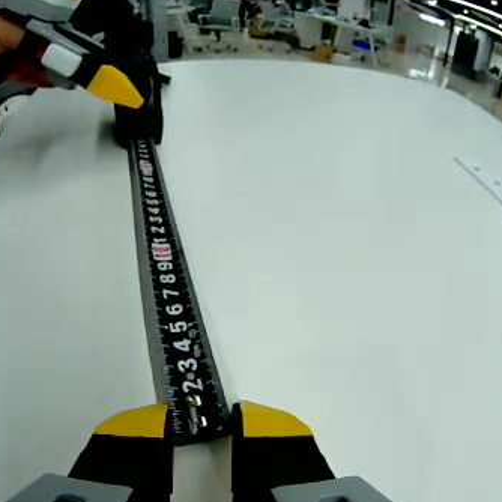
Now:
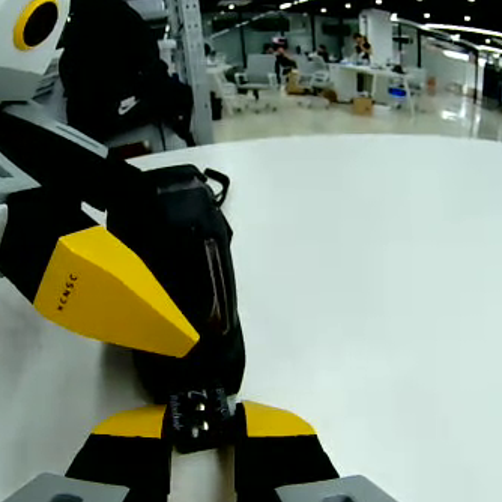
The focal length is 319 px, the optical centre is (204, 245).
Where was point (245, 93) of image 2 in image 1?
[207, 34]
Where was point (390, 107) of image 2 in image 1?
[351, 57]
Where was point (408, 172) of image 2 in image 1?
[307, 81]
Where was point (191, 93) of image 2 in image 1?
[152, 31]
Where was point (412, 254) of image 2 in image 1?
[283, 112]
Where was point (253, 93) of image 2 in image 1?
[215, 34]
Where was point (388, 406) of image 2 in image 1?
[245, 154]
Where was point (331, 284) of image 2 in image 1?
[225, 118]
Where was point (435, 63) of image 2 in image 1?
[407, 24]
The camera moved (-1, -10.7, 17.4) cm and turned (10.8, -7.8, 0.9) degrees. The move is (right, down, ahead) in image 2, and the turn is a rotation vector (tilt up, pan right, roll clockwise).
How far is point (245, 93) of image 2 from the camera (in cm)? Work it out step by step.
Same point in image 1: (207, 34)
Lens distortion: too large to triangulate
Depth by eye ~ 451.9 cm
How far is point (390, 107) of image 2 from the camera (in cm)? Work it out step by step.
Same point in image 1: (351, 57)
Lens distortion: too large to triangulate
Depth by eye ~ 362.1 cm
